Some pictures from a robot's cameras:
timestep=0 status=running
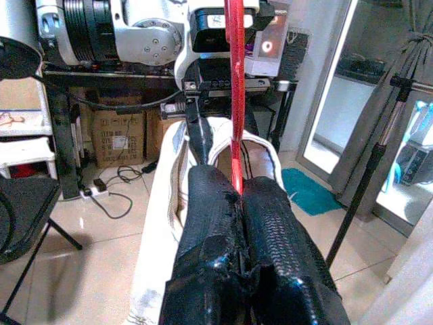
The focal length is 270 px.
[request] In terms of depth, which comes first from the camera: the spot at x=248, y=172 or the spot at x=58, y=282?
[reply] spot at x=248, y=172
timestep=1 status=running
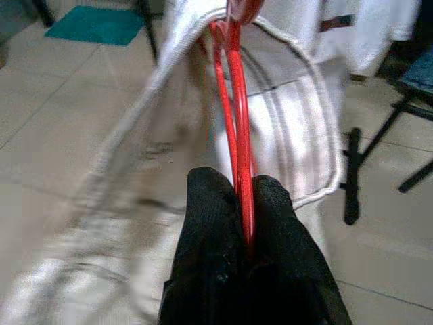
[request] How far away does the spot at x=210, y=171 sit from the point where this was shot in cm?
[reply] 8.9
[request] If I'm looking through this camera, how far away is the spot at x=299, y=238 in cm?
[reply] 6.4
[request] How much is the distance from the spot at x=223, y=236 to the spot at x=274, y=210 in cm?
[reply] 1.6
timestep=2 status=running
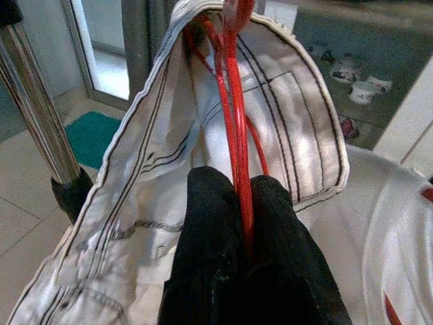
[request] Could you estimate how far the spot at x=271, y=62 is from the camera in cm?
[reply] 11.8
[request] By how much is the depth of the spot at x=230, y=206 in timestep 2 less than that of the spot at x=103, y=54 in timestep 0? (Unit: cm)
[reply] 18.8
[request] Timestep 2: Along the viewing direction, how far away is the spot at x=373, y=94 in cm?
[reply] 63.5
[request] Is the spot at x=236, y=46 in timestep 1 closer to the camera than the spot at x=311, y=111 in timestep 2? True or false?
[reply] true
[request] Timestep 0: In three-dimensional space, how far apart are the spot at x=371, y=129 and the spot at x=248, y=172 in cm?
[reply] 141.9
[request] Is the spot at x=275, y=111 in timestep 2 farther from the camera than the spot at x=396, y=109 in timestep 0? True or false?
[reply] false
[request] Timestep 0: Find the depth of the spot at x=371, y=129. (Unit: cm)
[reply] 132.5
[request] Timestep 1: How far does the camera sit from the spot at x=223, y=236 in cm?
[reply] 6.2
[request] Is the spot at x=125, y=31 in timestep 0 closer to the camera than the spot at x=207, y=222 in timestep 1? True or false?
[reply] false
